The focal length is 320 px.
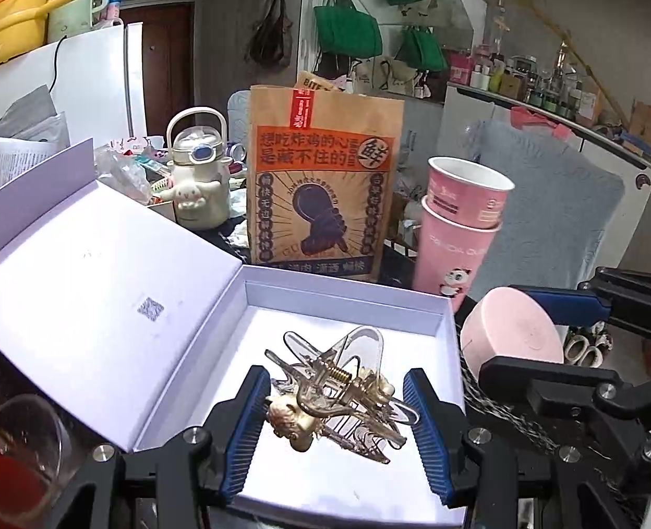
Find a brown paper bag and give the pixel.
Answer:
(324, 199)

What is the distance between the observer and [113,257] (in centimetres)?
25.4

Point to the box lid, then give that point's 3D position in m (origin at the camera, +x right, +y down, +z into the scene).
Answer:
[89,277], at (-0.208, 0.007, 0.227)

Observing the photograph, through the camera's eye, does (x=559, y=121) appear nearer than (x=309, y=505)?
No

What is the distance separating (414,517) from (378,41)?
2.177m

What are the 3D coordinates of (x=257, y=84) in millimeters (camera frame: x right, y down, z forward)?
(-542, -1451, 2239)

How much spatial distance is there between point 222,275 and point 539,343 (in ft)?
0.909

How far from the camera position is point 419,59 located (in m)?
1.930

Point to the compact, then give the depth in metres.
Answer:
(511, 334), 0.109 metres

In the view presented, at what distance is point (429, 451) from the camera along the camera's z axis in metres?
0.077

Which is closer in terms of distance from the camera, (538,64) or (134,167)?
(134,167)

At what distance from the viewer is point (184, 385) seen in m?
0.231

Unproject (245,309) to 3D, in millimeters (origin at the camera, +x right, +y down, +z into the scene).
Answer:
(-91, 50, 353)

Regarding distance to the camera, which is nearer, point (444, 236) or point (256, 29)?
point (444, 236)

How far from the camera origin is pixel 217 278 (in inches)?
11.90

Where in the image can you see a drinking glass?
(16, 454)

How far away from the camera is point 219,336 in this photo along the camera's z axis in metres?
0.291

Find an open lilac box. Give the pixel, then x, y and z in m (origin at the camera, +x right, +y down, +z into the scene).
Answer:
(350,298), at (0.026, 0.035, 0.332)

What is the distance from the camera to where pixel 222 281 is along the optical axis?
0.302 metres

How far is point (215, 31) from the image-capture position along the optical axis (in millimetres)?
2472

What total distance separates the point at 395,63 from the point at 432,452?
259.0cm

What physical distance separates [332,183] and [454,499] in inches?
11.74
